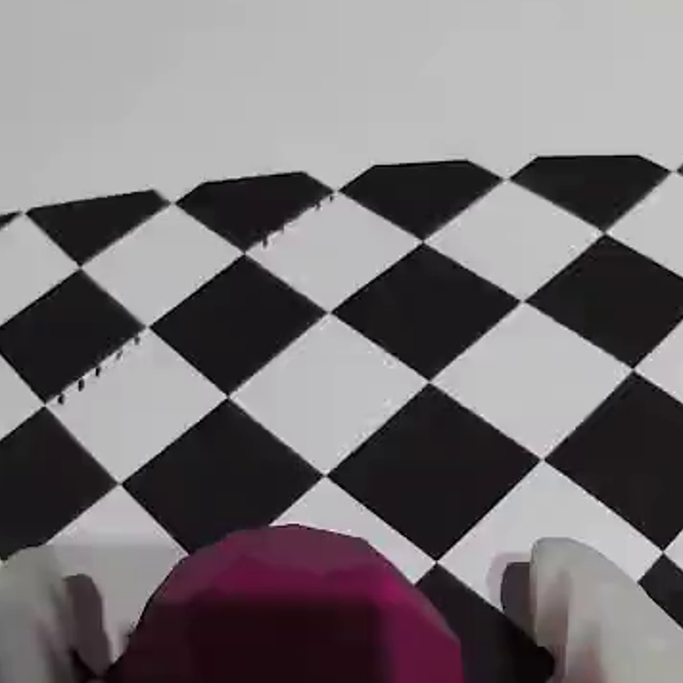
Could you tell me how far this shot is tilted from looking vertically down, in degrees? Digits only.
41
